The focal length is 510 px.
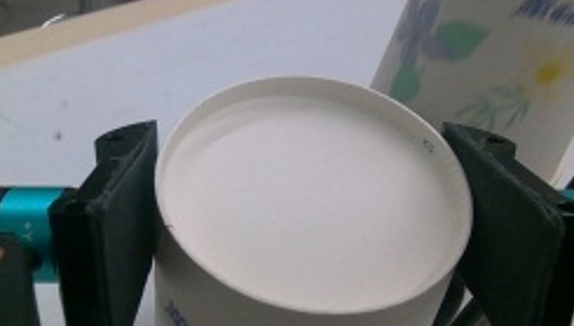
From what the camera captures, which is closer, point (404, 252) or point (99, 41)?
point (404, 252)

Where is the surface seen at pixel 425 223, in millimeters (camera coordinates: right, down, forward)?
(23, 10, 89)

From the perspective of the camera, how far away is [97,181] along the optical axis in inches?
3.05

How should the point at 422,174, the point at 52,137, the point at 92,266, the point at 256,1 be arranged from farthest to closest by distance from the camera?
the point at 256,1
the point at 52,137
the point at 422,174
the point at 92,266

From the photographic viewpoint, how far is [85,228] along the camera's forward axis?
0.232ft

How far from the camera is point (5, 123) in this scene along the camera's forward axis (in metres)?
0.315

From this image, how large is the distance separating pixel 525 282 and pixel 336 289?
2.8 cm

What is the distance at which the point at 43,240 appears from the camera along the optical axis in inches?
3.09

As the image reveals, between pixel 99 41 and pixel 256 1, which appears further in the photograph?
pixel 256 1

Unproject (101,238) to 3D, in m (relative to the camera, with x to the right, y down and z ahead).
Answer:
(-0.027, 0.011, 0.072)

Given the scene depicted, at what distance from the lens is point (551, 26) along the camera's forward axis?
13.0cm

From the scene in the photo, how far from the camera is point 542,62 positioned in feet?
0.444

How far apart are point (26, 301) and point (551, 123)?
0.141 metres

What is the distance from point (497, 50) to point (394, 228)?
0.242 feet

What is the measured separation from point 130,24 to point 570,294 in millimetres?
426

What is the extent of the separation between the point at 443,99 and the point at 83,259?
0.366 feet

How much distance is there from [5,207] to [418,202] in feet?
0.227

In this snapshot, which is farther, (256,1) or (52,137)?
(256,1)

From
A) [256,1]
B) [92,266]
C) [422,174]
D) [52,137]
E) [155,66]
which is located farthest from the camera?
[256,1]

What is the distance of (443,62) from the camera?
0.145 meters

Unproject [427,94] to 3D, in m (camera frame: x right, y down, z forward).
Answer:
(0.041, -0.020, 0.152)

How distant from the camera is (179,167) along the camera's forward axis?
0.091 m

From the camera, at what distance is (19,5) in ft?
5.301
